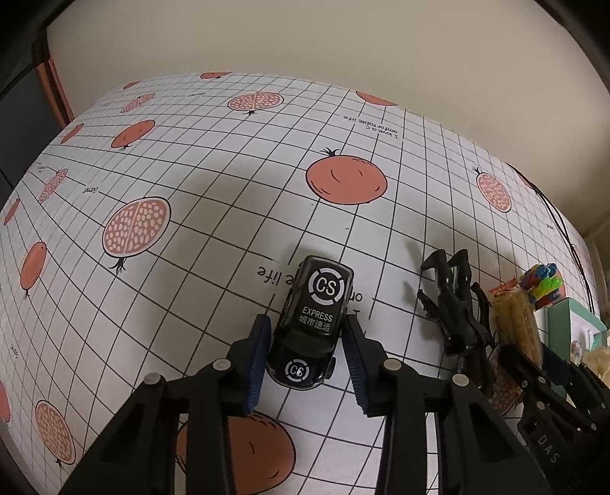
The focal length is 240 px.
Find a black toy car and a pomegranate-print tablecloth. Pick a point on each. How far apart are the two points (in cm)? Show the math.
Black toy car: pixel (317, 305), depth ≈ 10.5 cm
Pomegranate-print tablecloth: pixel (229, 213), depth ≈ 16.0 cm
Difference across the image ≈ 8.0 cm
Depth difference = 16.0 − 10.5 = 5.5 cm
Total distance = √(difference across the image² + depth difference²) = √(8.0² + 5.5²) = 9.7 cm
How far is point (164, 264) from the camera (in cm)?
13.9
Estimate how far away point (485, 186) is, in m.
0.207
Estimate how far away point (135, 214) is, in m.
0.156
